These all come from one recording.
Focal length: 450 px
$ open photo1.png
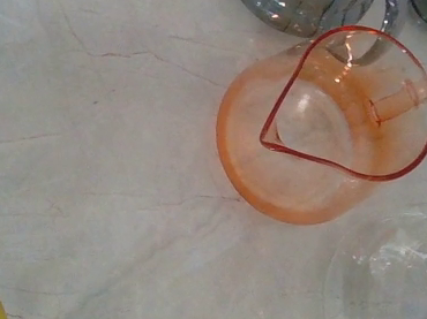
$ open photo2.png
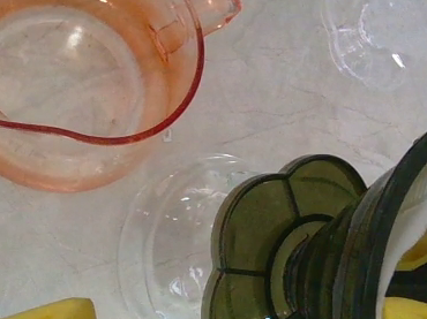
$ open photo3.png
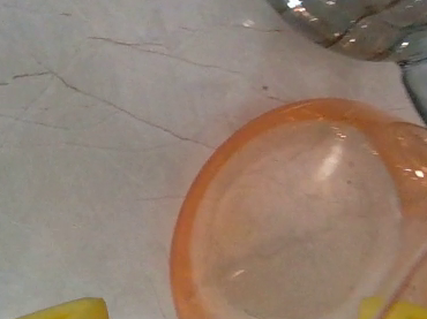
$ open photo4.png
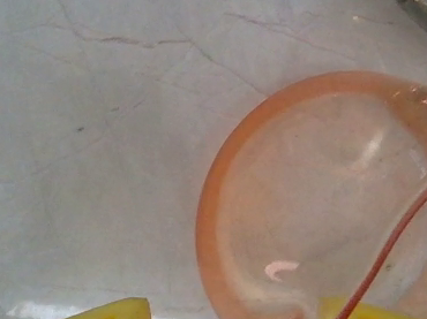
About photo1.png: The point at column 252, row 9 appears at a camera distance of 0.277 metres.
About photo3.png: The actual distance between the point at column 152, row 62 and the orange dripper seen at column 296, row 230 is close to 0.079 metres.
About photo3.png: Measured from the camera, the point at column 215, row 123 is 0.150 metres away.
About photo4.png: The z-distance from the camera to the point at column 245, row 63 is 0.152 metres.
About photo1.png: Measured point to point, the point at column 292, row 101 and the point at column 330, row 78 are 0.030 metres apart.
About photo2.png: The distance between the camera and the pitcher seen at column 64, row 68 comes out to 0.233 metres.
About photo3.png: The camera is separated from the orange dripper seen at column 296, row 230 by 0.166 metres.
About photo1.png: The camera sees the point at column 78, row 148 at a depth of 0.250 metres.
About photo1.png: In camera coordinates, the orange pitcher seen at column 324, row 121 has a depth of 0.294 metres.
